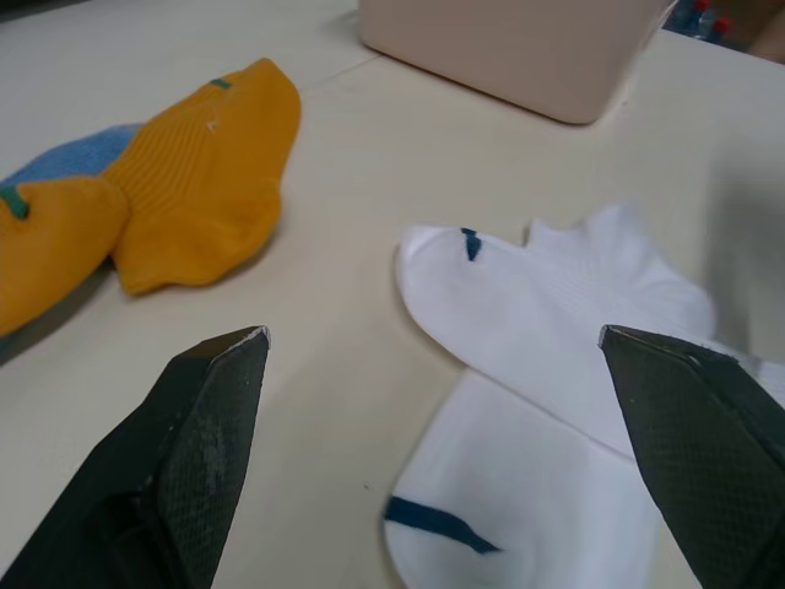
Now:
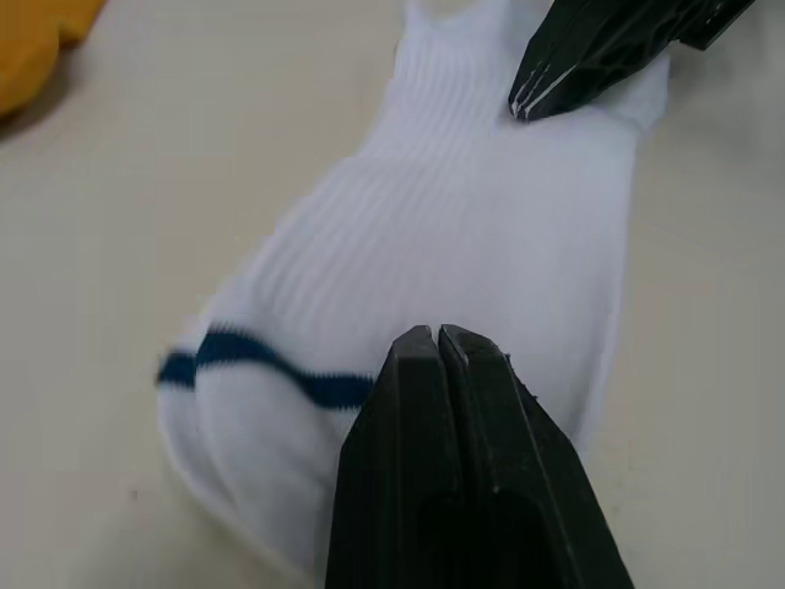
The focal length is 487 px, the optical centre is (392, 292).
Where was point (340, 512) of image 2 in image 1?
on the gripper
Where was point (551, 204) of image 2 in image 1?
hidden
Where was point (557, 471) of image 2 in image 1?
on the gripper
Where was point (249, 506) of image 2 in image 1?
out of view
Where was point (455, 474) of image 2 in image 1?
on the gripper
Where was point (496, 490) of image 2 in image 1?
out of view
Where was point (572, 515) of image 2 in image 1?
on the gripper
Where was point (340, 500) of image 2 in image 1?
on the gripper
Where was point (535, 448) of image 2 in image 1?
on the gripper
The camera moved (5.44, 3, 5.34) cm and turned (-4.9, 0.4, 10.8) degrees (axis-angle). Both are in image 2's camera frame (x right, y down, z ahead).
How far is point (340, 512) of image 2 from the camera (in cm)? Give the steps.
Match in image 1: it moves with the camera, so can't triangulate
Estimated depth ~ 6.2 cm
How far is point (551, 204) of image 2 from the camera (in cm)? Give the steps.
Match in image 1: hidden, so can't triangulate
Estimated depth ~ 12.8 cm
